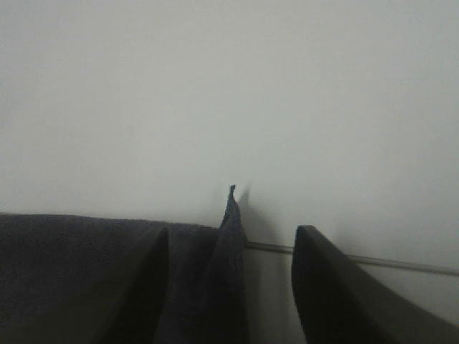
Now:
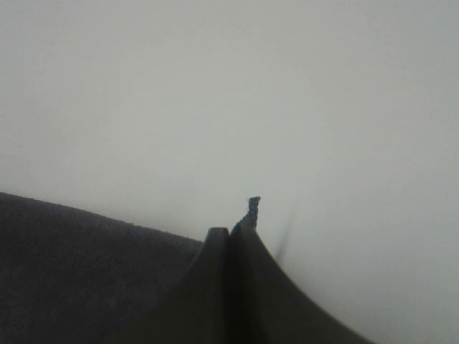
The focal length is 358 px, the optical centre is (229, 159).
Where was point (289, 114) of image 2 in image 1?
[283, 37]
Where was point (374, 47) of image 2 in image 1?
out of view
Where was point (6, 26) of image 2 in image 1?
[3, 44]
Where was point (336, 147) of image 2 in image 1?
[339, 55]
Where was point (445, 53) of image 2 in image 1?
out of view
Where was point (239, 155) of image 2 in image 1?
[240, 94]
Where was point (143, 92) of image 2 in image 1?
[136, 63]
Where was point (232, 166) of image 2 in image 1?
[235, 107]
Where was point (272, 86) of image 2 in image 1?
[260, 14]
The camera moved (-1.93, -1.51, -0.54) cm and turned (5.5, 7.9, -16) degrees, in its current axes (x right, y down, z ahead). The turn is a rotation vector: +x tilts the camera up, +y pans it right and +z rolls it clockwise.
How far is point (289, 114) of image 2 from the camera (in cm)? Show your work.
Match in image 1: (283, 37)
Lens distortion: small
Without the rotation = (283, 37) rotated by (-5.5, -7.9, 16) degrees = (259, 87)
Disparity in x = 259 − 289 = -30 px
Pixels from centre = 259 − 229 = 30 px
Depth = (focal length × move right − pixels from centre × move ahead) / disparity = (358 × (-1.93) − 30 × (-0.54)) / (-30) = (-690.94 − (-16.2)) / (-30) = -674.74 / (-30) = 22.5 cm
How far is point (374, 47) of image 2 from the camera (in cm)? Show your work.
Match in image 1: out of view, so can't triangulate
Estimated depth ≈ 26.5 cm
